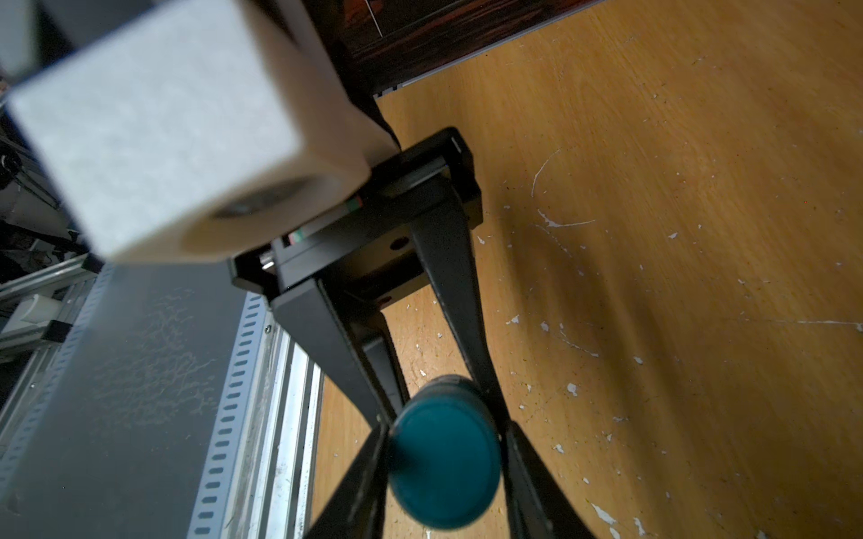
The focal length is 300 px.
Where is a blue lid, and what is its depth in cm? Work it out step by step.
Pixel: (445, 450)
Endpoints: (389, 461), (500, 461)
Size in pixels = 500 - 389 = 111 px
True size ≈ 3.1 cm
Distance from the camera = focal length * true size / size in pixels = 300 * 3.1 / 111 = 8.4 cm
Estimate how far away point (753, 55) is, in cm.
31.0
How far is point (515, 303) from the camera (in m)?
0.278
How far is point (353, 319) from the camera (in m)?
0.118
